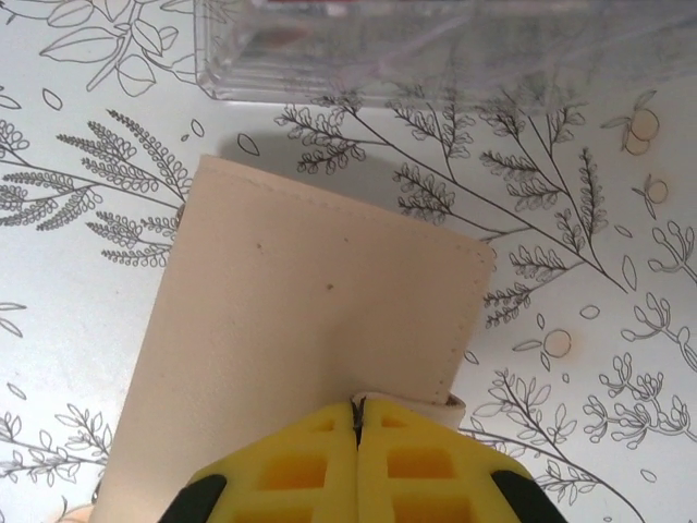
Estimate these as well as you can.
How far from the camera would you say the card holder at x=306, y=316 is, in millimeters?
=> I'd say 95 mm.
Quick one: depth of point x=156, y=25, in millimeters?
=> Around 104 mm.
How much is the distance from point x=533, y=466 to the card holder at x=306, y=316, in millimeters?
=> Just about 94 mm.
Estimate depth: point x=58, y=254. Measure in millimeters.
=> 107 mm or so.
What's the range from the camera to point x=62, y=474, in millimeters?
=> Its depth is about 114 mm.
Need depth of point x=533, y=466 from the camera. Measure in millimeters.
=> Estimated at 133 mm.
